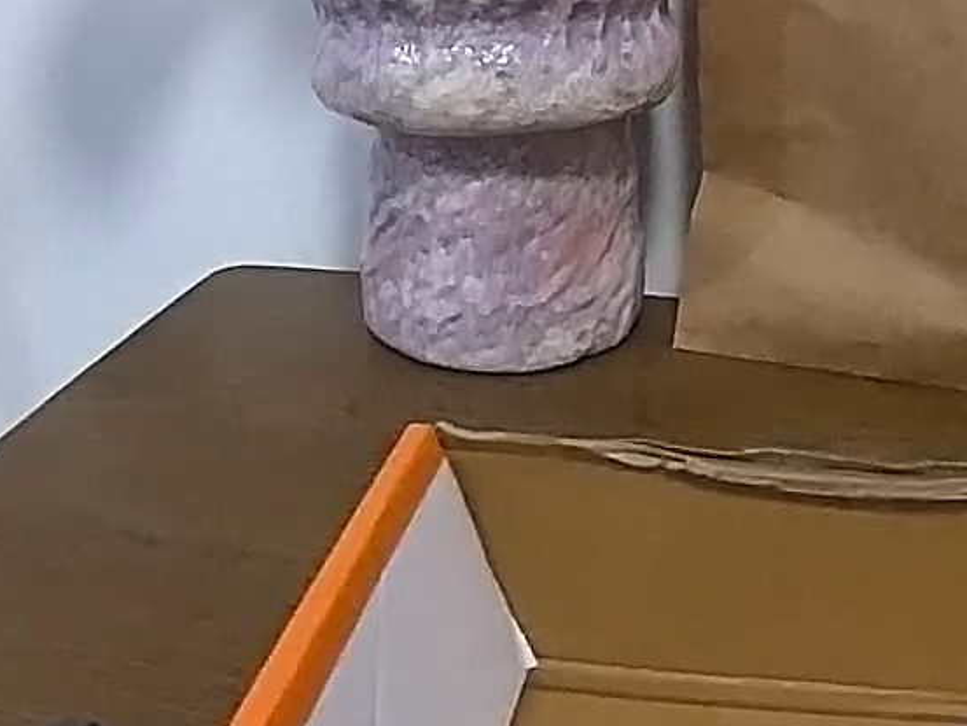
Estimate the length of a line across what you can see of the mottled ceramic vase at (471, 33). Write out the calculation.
True size ≈ 12.4 cm
Edges: (320, 40), (672, 24)
Size in the image = sqrt((672 - 320)^2 + (40 - 24)^2) = 352 px
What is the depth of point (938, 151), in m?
0.445
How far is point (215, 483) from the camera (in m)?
0.420
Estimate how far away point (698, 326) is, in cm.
50.1
